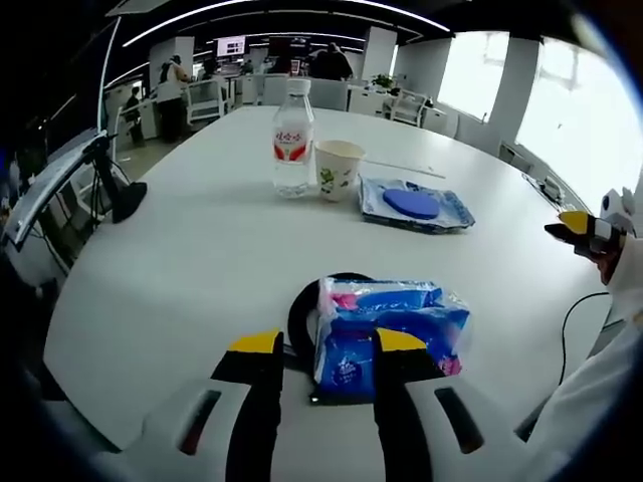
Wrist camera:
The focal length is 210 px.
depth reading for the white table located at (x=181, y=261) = 8.3 in
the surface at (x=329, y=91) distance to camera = 35.5 in
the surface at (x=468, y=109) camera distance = 97.2 in
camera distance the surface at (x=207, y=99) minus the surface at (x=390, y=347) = 68.1 in
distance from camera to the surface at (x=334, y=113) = 31.8 in
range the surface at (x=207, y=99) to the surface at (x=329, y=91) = 75.5 in
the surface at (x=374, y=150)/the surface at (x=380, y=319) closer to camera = the surface at (x=380, y=319)
